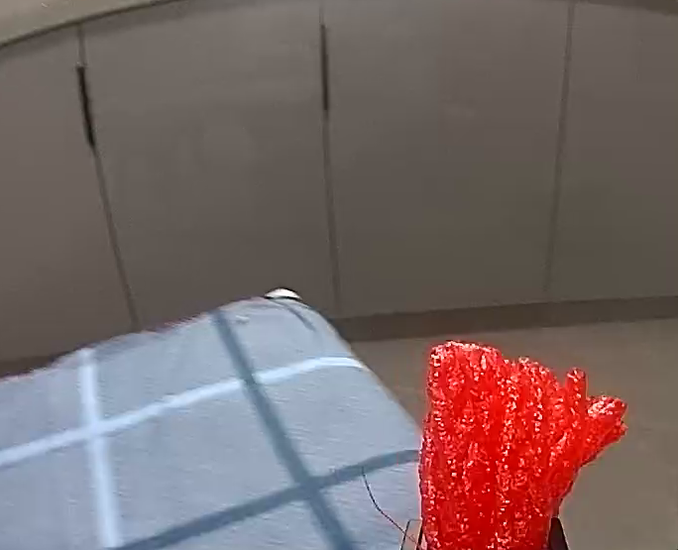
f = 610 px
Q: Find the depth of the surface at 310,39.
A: Close to 98.6 centimetres.
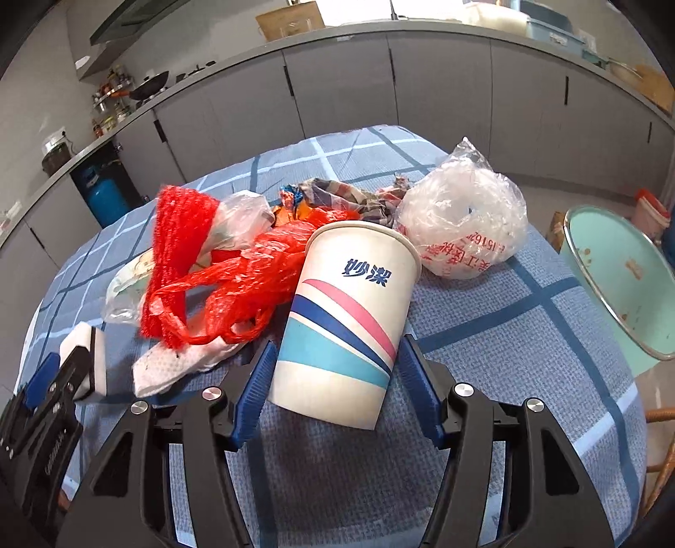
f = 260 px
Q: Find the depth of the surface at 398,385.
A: Close to 13.2 centimetres.
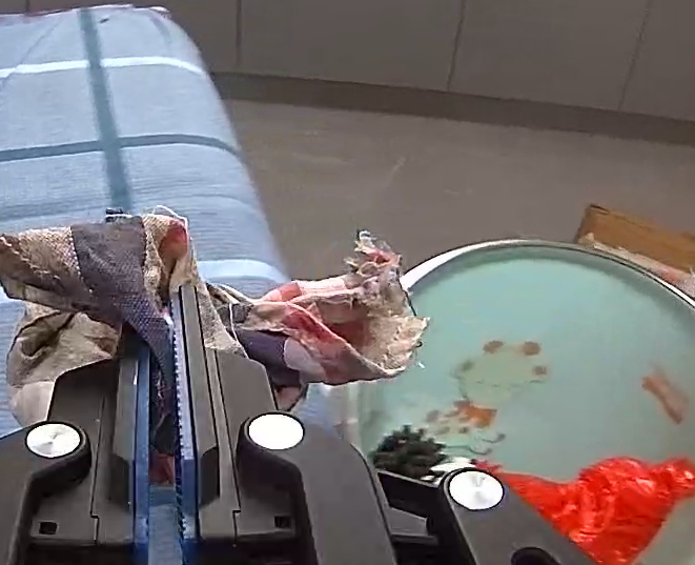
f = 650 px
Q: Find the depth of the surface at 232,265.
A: Close to 28.7 centimetres.
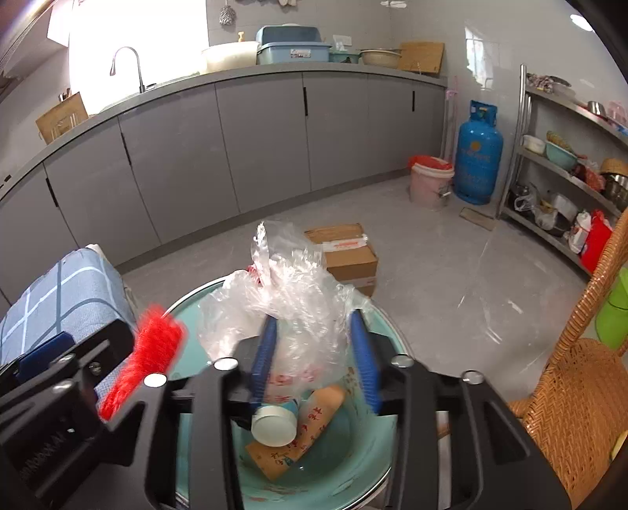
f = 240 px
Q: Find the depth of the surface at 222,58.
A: Close to 70.0 centimetres.
